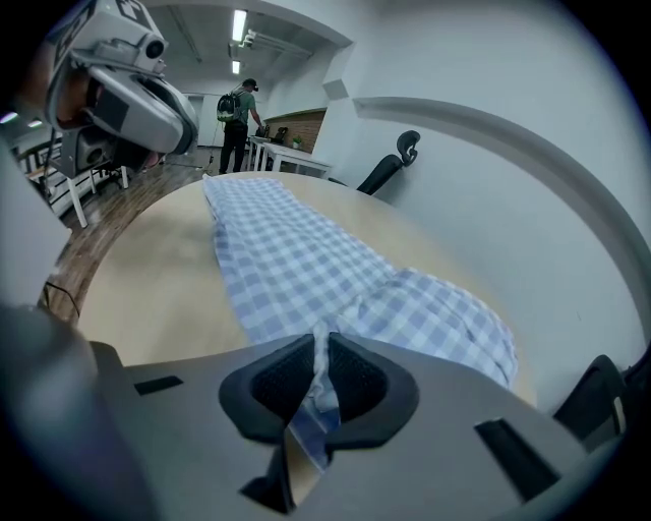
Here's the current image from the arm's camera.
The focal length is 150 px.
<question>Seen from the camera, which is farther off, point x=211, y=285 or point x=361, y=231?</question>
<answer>Point x=361, y=231</answer>
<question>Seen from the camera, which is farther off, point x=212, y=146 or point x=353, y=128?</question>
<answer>Point x=212, y=146</answer>
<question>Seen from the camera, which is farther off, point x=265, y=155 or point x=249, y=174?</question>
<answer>Point x=265, y=155</answer>
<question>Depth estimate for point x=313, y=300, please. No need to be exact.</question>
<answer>Roughly 142 millimetres</answer>
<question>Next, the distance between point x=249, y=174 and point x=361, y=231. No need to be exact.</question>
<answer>Roughly 348 millimetres</answer>
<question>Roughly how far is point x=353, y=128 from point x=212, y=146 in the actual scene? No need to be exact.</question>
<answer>Roughly 5198 millimetres</answer>
